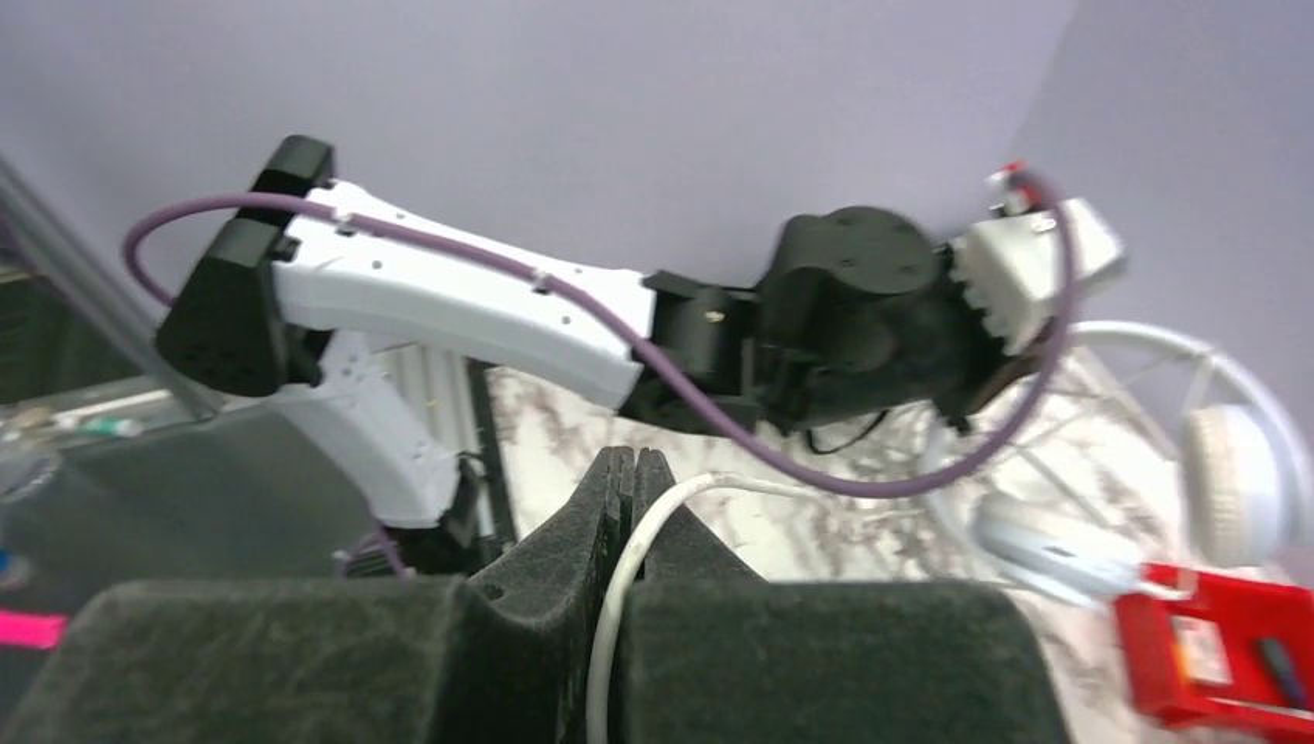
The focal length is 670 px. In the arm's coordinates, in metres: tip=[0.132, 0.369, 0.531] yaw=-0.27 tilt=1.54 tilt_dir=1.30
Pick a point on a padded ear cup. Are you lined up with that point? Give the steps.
Padded ear cup: pixel (1234, 495)
Spot straight below the gripper: below the picture
Gap right in the picture ≈ 0.311 m
Gap up in the picture ≈ 0.088 m
Picture right, in the arm's axes = (cos(yaw), sin(yaw)) = (cos(-0.27), sin(-0.27)) = (0.964, -0.267)
Picture up, in the arm's axes = (-sin(yaw), cos(yaw)) = (0.267, 0.964)
Move = gap right × picture right + gap up × picture up = 0.311 × (0.964, -0.267) + 0.088 × (0.267, 0.964) = (0.323, 0.002) m
Target = tip + move = (0.132, 0.369) + (0.323, 0.002) = (0.455, 0.371) m
Length of the move = √(0.323² + 0.002²) = 0.323 m
Lined up (within 0.02 m)? 0.323 ≥ 0.02, so no
